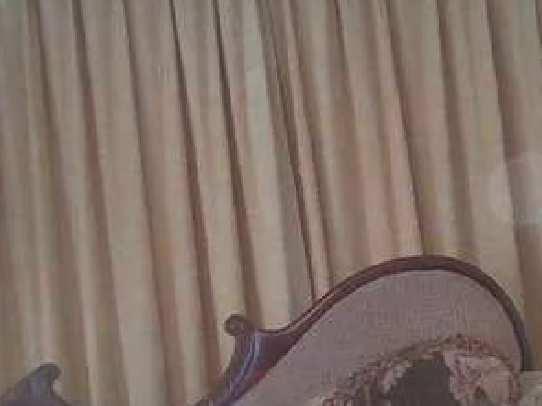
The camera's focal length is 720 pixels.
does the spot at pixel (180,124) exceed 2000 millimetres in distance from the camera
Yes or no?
yes

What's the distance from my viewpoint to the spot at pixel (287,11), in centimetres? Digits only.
271.4

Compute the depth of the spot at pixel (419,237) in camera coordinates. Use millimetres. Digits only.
2584

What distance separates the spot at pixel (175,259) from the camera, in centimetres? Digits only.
257.3

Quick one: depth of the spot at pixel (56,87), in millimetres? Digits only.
2673

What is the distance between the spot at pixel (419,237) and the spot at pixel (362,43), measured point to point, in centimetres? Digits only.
74.9

